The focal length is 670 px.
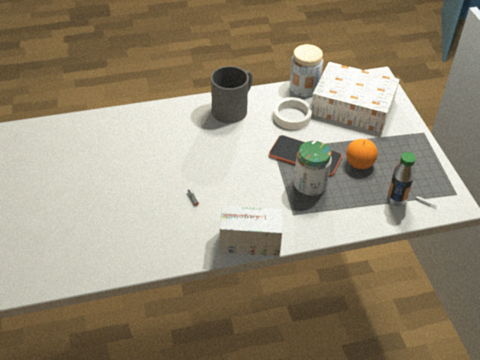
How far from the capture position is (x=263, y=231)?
131.0cm

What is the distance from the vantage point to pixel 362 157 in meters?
1.492

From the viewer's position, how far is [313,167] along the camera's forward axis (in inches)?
55.59

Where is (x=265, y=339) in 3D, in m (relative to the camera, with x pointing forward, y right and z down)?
(2.095, 0.081, 0.502)

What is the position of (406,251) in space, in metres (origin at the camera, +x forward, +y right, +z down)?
(2.341, 0.587, 0.252)

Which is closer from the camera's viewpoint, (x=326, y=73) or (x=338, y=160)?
(x=338, y=160)

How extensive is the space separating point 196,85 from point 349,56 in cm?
74.4

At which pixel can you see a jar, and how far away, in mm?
(305, 70), 1646 mm

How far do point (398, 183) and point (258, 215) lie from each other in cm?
31.5

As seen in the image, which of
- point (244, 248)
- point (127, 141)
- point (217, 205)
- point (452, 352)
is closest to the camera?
point (244, 248)

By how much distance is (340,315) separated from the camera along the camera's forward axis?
2.159m

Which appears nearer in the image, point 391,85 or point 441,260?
point 391,85

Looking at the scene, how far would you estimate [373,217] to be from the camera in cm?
143.9

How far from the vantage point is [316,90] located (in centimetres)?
162.7

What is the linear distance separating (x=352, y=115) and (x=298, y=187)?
0.269 m

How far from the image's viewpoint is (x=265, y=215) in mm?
1338

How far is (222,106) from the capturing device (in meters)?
1.604

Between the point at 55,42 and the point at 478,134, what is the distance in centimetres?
210.6

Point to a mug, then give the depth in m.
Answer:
[230, 99], 1.583 m
